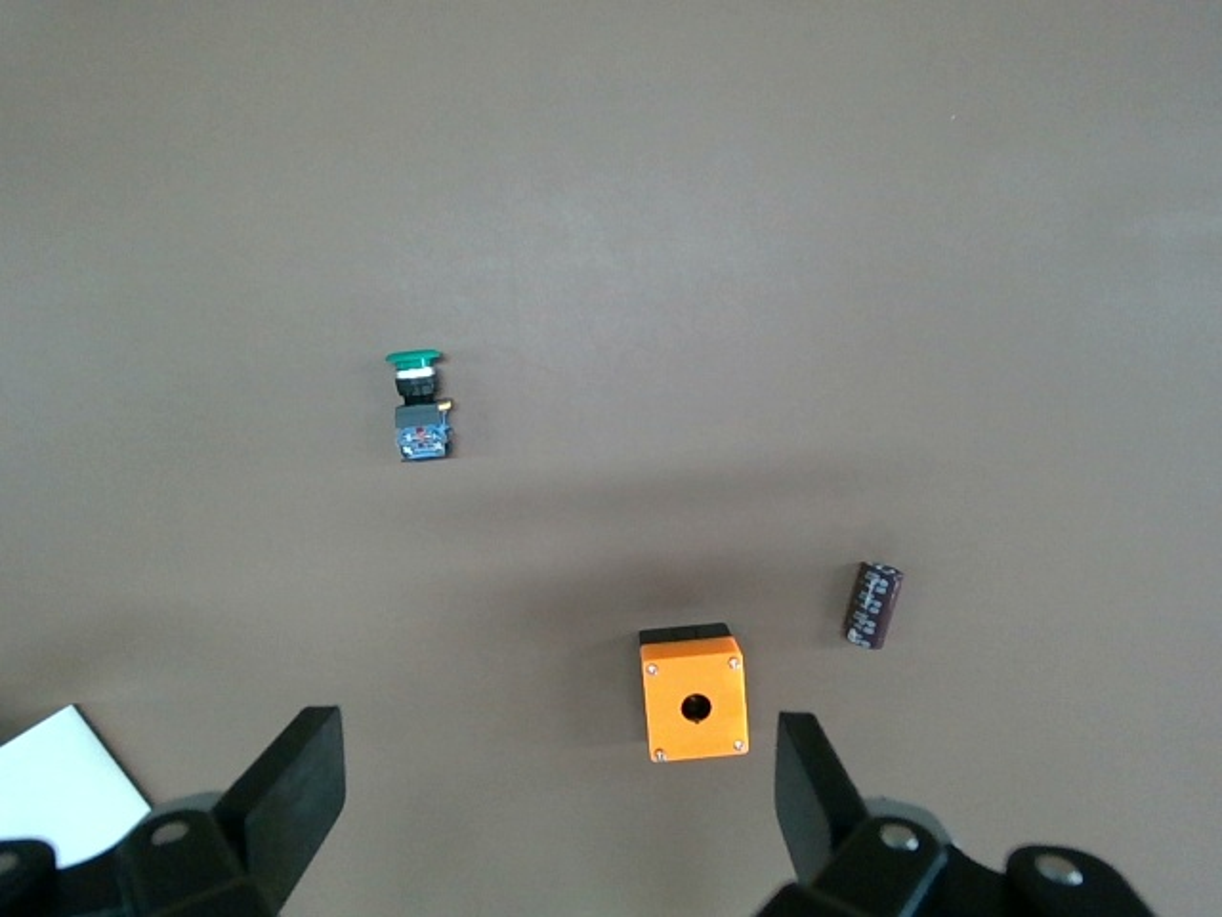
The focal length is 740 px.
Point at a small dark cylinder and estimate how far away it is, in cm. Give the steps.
Position in the image: (873, 604)
Edge pixels: (859, 647), (883, 564)
Span in the image = sqrt((883 - 859)^2 + (647 - 564)^2) = 86 px
Actual span: about 6.7 cm
Distance = focal length * actual span / span in the image = 740 * 6.7 / 86 = 57.7 cm
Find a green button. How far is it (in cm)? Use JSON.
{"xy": [417, 402], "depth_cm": 53.5}
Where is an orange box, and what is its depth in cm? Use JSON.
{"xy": [692, 698], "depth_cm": 54.6}
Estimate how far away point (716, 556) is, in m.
0.579
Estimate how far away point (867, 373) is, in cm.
56.1
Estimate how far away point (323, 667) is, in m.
0.585
